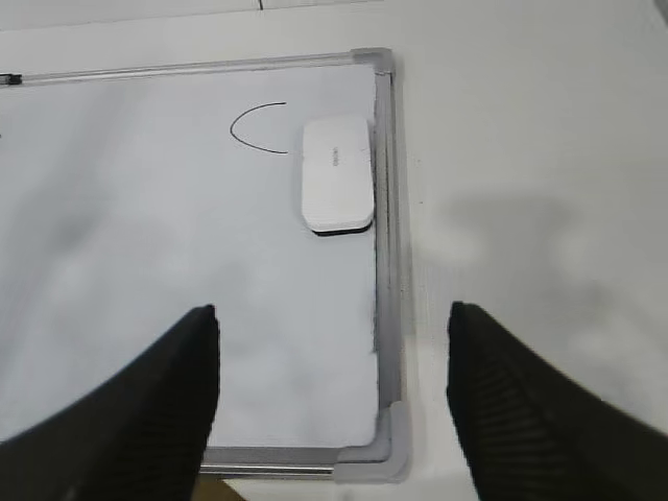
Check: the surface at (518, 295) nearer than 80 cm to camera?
Yes.
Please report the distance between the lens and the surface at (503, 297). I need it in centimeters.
40.3 cm or so.
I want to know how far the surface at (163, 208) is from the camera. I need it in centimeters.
The depth is 48.7 cm.
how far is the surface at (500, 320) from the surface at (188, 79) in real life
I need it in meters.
About 0.437 m.
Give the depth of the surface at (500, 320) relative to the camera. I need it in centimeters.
39.2 cm, roughly.
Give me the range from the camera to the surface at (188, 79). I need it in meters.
Roughly 0.599 m from the viewpoint.
